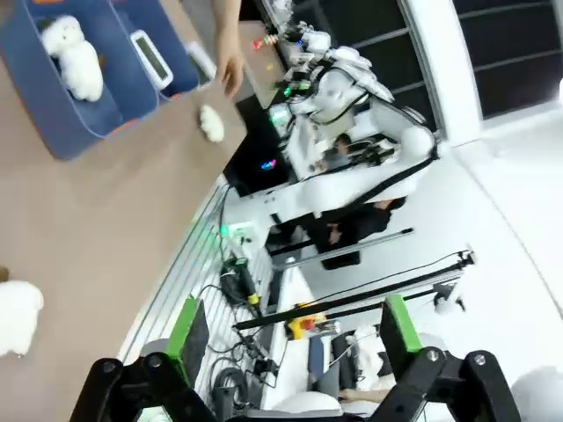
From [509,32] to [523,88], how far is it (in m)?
0.878

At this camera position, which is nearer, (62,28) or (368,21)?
(62,28)

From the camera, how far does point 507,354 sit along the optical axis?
1.898 m

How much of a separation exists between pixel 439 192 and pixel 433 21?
2.163 m

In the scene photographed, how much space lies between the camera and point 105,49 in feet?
1.481

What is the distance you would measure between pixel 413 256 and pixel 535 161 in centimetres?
206.5

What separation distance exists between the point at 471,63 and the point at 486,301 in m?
3.022

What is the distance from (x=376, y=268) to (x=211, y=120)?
111.91 inches

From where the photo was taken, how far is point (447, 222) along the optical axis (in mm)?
3197

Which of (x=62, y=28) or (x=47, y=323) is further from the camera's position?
(x=62, y=28)

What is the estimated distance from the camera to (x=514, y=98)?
11.490 feet

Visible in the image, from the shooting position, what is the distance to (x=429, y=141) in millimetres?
882

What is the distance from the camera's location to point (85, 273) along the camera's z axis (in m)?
0.379

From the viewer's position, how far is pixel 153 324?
0.651m

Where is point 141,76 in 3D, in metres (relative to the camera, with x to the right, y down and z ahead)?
(-0.238, -0.238, 0.477)

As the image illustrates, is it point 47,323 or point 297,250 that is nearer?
point 47,323

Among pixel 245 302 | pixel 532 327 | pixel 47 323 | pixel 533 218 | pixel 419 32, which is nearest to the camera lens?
pixel 47 323

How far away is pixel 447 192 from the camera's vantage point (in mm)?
3513

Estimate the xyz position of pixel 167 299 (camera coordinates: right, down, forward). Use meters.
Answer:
(-0.272, 0.202, 0.722)

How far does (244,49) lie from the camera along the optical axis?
6.129 feet

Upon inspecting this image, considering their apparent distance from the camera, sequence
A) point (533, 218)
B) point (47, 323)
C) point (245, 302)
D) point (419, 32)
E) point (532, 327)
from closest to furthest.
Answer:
1. point (47, 323)
2. point (245, 302)
3. point (532, 327)
4. point (533, 218)
5. point (419, 32)

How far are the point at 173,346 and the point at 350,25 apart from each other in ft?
13.835

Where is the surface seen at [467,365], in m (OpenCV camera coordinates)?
(0.062, 0.049, 0.085)
